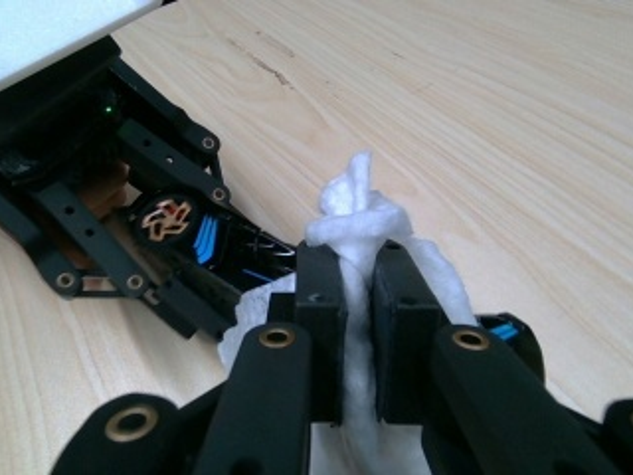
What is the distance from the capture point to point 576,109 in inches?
10.21

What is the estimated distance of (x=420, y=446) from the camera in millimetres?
83

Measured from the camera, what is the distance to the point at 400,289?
79 millimetres

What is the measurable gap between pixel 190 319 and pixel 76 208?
0.056 m

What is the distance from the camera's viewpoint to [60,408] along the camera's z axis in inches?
6.71

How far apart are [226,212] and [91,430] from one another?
0.406ft

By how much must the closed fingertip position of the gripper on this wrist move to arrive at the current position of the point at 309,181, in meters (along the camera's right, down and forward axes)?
(-0.009, -0.038, 0.128)

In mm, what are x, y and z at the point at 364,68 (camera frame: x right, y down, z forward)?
(35, -121, 308)

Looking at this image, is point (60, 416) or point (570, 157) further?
point (570, 157)

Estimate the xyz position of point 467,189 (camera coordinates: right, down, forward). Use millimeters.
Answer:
(79, -25, 227)

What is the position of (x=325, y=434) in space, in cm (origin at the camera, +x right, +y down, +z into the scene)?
(0.2, 3.8, 8.3)

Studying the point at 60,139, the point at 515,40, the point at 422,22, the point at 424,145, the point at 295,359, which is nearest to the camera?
the point at 295,359

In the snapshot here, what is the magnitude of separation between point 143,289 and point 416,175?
0.153 meters

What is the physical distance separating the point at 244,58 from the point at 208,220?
0.706 ft

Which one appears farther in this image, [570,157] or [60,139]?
[570,157]

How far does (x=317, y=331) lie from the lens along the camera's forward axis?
0.244ft

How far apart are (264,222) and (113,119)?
9.1cm

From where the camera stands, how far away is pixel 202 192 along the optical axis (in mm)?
169

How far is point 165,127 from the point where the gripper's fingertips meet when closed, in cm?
10.3

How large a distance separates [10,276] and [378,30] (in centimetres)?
30.3

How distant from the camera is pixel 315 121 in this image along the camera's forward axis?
0.898ft

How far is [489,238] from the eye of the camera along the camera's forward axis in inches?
8.12

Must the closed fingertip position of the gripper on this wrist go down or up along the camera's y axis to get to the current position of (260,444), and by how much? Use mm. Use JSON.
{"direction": "down", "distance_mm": 17}

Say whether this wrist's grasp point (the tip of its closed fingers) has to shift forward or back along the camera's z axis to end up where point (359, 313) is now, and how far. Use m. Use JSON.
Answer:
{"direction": "back", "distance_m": 0.023}

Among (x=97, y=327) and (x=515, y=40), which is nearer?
(x=97, y=327)

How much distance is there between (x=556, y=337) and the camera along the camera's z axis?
0.173 meters

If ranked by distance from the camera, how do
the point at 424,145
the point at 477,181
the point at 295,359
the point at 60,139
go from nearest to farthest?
1. the point at 295,359
2. the point at 60,139
3. the point at 477,181
4. the point at 424,145
